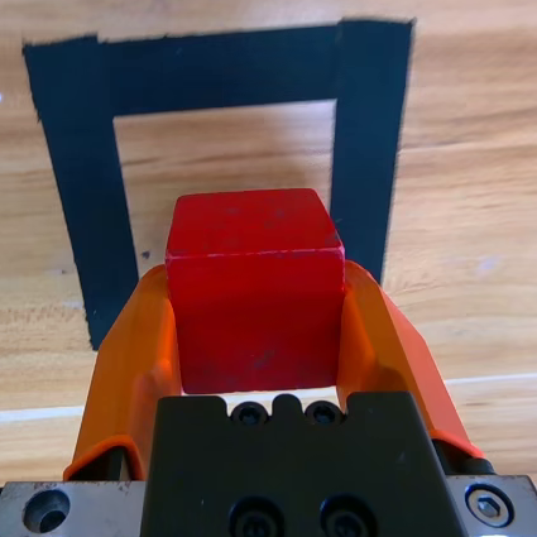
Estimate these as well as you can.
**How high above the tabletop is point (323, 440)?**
Its height is 92 millimetres.

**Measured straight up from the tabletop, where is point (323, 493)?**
Its height is 100 millimetres.

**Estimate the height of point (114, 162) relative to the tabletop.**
Its height is 0 millimetres.

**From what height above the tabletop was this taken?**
It's 141 millimetres up.

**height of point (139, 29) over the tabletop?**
It's 0 millimetres up.

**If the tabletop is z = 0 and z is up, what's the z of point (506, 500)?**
Its height is 97 millimetres.

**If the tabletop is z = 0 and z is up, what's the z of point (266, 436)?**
It's 91 millimetres up.

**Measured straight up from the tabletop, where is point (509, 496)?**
It's 97 millimetres up.

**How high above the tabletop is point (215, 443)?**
Its height is 91 millimetres.

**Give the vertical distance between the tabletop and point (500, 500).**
Its height is 97 millimetres.

